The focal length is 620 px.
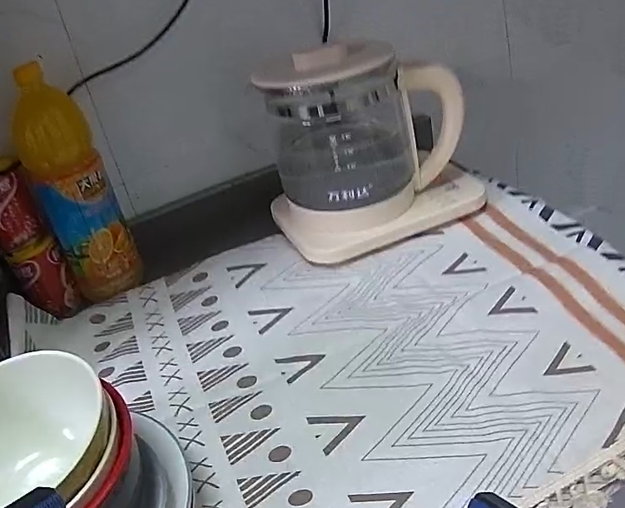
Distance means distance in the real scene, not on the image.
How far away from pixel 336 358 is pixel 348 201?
173 mm

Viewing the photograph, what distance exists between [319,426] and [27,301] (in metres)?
0.357

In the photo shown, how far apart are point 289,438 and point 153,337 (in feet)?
0.684

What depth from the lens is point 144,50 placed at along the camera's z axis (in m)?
0.636

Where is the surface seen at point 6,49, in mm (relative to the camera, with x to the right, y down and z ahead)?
(-323, -233, 586)

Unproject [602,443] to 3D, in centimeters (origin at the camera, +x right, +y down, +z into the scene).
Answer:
(21.5, 13.0, 40.0)

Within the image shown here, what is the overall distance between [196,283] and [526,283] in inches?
13.43

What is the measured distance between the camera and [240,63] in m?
0.707

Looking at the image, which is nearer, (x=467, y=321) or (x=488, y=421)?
(x=488, y=421)

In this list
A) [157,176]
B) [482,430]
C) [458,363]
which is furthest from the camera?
[157,176]

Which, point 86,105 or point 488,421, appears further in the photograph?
point 86,105

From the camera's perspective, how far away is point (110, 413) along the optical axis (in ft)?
1.164

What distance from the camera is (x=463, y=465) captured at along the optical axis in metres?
0.408

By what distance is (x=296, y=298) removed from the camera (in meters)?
0.603

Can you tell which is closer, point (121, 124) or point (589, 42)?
point (121, 124)

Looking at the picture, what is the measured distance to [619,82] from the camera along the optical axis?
0.963 metres

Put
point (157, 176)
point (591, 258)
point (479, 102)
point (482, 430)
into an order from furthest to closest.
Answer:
point (479, 102)
point (157, 176)
point (591, 258)
point (482, 430)

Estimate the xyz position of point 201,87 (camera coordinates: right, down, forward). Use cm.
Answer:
(-12.6, -19.8, 70.2)

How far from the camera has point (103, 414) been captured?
340 mm

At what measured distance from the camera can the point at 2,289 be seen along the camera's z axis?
2.061ft

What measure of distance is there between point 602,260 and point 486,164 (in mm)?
389

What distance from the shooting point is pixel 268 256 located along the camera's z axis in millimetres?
672

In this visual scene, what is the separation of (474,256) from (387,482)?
0.918 feet
